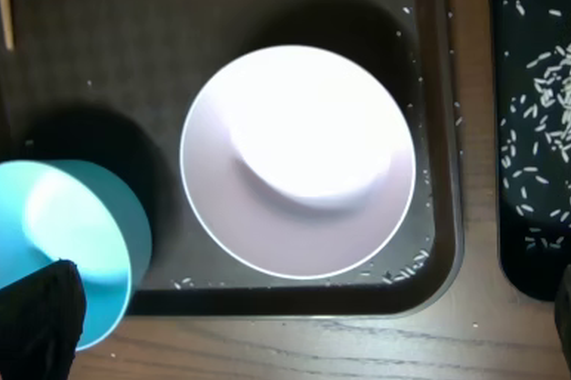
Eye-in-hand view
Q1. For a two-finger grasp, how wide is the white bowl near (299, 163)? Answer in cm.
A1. Maybe 12.0 cm.

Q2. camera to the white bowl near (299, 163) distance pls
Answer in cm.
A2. 28.2 cm or so.

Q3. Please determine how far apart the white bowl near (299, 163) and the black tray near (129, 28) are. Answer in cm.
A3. I get 13.2 cm.

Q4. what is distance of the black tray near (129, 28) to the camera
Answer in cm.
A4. The black tray near (129, 28) sits about 29.1 cm away.

